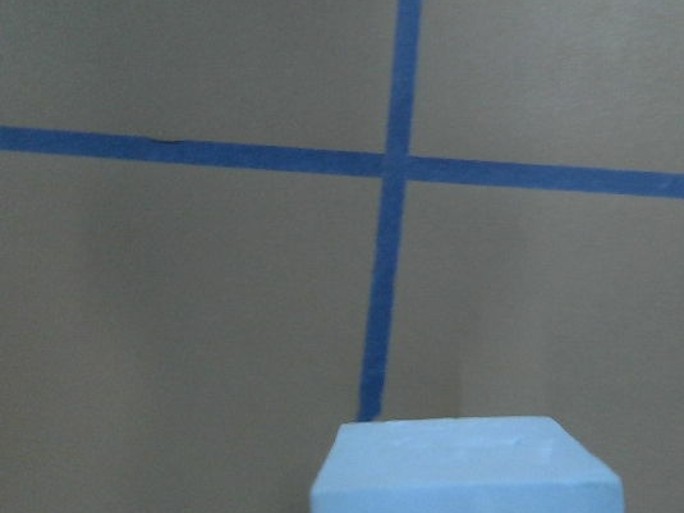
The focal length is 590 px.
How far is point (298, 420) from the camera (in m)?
0.234
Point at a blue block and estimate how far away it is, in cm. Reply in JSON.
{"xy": [518, 479], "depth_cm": 13.3}
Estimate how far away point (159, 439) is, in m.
0.234
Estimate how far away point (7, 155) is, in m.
0.242
